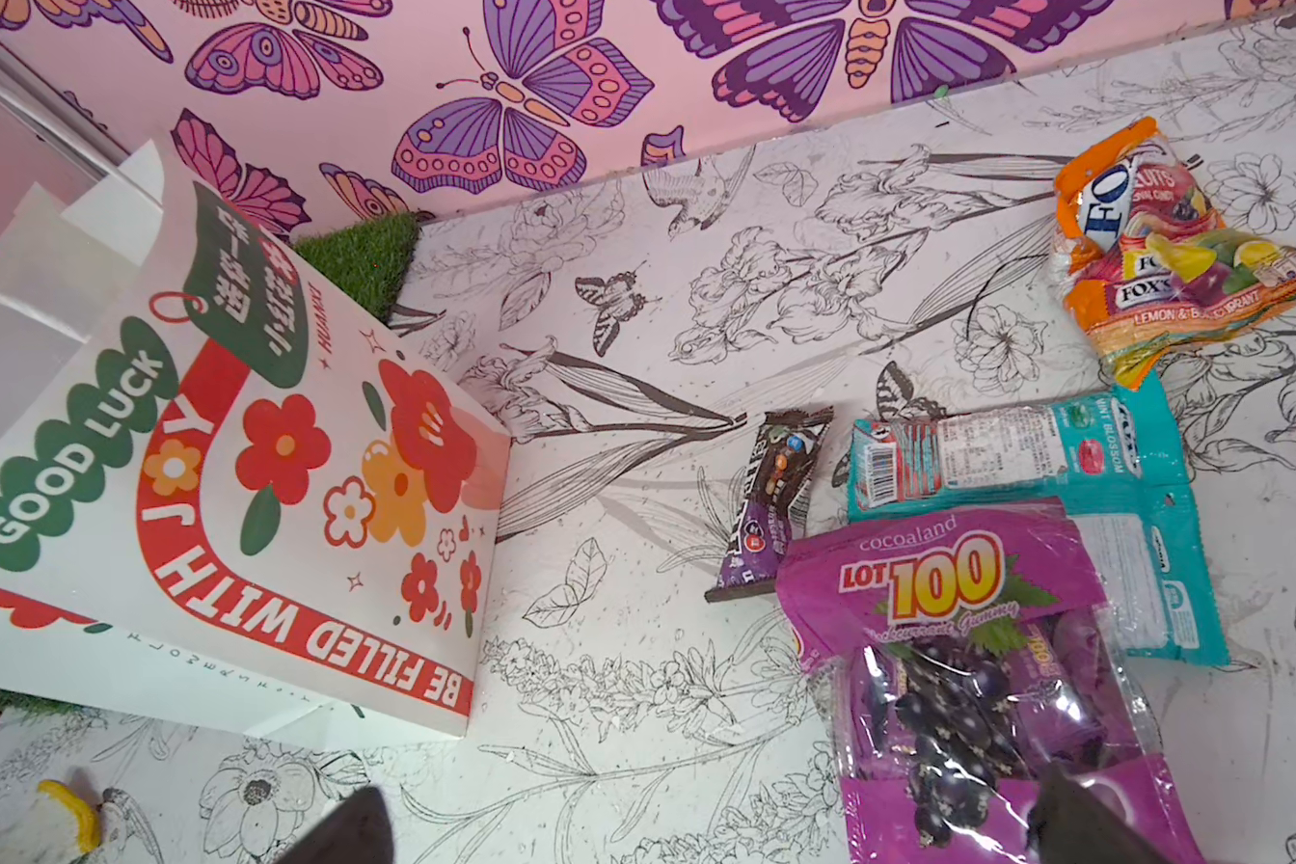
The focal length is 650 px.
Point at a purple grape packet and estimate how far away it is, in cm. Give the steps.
Position in the image: (950, 607)
Endpoints: (841, 772), (1137, 700)
Span in the image = sqrt((1137 - 841)^2 + (772 - 700)^2) = 305 px
Actual span ≈ 11.9 cm
Depth = focal length * actual span / span in the image = 650 * 11.9 / 305 = 25.4 cm
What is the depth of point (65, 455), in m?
0.220
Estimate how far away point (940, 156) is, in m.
0.507
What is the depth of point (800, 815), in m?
0.324
